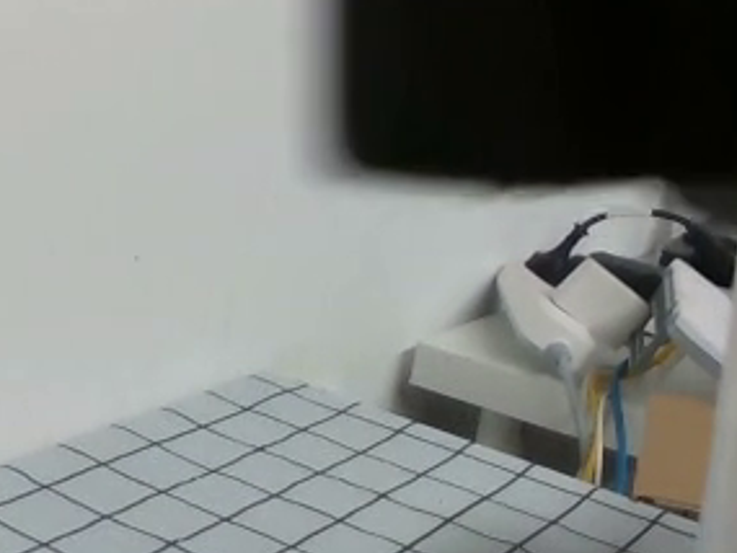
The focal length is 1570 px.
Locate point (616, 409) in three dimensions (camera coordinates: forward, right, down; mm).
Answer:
(1206, 185, 101)

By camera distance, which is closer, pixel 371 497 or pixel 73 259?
pixel 73 259

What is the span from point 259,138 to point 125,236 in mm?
140

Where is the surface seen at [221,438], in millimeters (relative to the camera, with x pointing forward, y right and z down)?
(940, -88, 97)

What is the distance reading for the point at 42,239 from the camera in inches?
31.52

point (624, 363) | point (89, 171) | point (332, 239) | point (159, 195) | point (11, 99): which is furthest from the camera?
point (624, 363)

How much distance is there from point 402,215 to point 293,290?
16.3 centimetres

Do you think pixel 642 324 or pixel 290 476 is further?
pixel 642 324

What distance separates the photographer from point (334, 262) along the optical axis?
1121 millimetres

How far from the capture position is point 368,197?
1.146m

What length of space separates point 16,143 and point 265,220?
0.895ft

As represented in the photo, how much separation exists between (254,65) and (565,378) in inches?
15.72

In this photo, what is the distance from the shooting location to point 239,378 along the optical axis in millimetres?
1036

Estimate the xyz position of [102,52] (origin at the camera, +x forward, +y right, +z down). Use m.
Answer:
(0.803, -0.136, -0.114)

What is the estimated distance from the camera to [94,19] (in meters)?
0.792

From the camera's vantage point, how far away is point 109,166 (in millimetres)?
837

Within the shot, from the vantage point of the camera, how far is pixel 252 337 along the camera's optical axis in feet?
3.401

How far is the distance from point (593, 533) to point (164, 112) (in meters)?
0.340

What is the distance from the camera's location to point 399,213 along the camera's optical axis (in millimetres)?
1200

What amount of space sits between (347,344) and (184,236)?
0.287 metres

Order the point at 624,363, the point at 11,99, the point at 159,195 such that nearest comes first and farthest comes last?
1. the point at 11,99
2. the point at 159,195
3. the point at 624,363

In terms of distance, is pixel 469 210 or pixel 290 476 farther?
pixel 469 210

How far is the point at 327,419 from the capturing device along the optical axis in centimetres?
101.2
